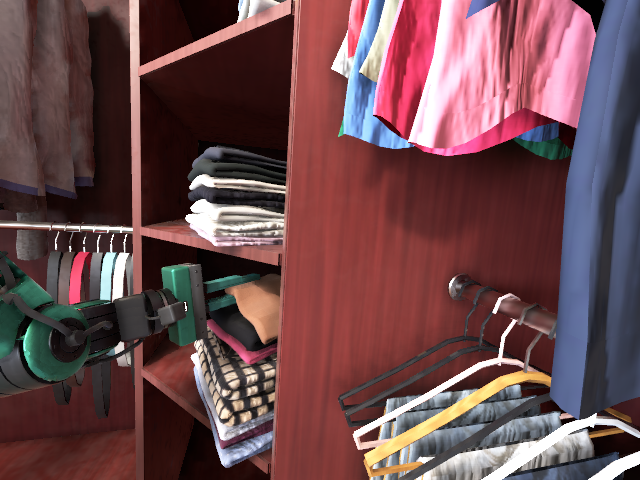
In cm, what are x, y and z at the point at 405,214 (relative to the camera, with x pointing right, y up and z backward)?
(12.5, 3.7, -39.5)

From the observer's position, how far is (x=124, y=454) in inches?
44.00

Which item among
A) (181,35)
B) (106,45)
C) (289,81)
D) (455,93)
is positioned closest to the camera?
(455,93)

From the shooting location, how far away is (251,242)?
443 millimetres

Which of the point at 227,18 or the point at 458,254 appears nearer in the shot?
the point at 458,254

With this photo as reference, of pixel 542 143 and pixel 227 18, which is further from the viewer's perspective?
pixel 227 18

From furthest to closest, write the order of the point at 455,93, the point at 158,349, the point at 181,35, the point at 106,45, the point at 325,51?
the point at 106,45, the point at 181,35, the point at 158,349, the point at 325,51, the point at 455,93

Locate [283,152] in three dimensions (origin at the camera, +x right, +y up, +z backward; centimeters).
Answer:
(-16.7, 39.9, -123.3)

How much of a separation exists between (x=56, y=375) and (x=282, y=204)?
0.343 m

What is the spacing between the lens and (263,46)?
0.432m

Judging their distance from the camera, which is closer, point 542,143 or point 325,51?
point 325,51

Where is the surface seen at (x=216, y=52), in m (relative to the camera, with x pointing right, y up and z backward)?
(-0.176, 0.318, -0.459)

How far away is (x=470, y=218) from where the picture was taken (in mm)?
421

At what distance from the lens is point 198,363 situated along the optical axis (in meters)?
0.581

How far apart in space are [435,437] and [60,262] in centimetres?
107.6

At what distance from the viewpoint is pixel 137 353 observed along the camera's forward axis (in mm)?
645

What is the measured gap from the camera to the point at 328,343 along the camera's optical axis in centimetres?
39.4

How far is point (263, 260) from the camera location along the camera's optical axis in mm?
408

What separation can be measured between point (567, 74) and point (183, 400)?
2.434 feet

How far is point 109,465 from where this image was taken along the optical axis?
1.068m

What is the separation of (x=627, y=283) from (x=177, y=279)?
0.480 m

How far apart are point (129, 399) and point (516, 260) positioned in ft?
5.170

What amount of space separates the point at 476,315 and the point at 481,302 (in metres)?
0.090
